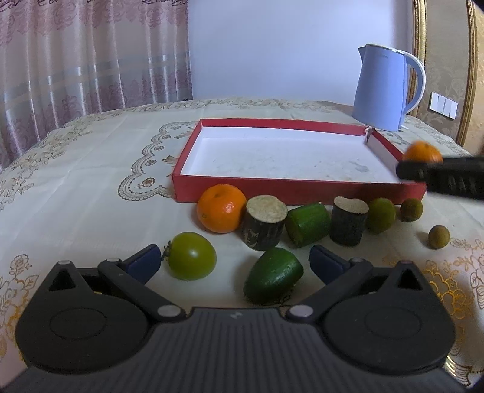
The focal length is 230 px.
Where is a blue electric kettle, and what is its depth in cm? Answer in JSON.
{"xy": [384, 90], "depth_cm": 44.7}
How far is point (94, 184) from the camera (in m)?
0.262
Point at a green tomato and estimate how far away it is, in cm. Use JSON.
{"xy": [191, 255], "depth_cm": 14.3}
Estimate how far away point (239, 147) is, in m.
0.341
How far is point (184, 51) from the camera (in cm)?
114.1
